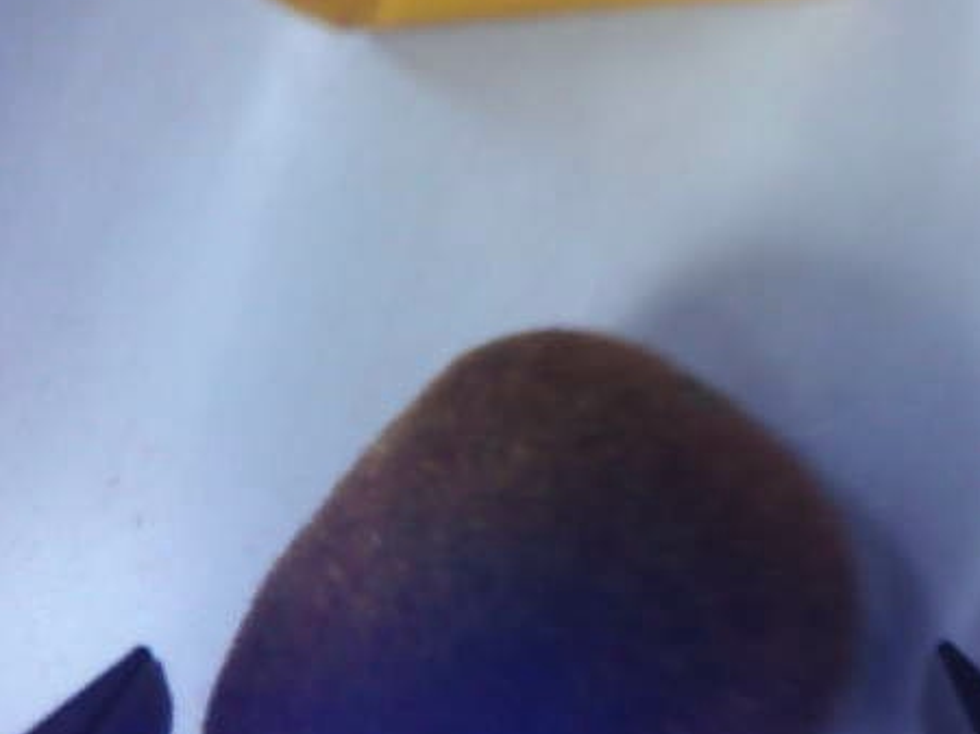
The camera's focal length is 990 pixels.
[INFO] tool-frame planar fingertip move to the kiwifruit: right: 0.3cm and up: 1.2cm
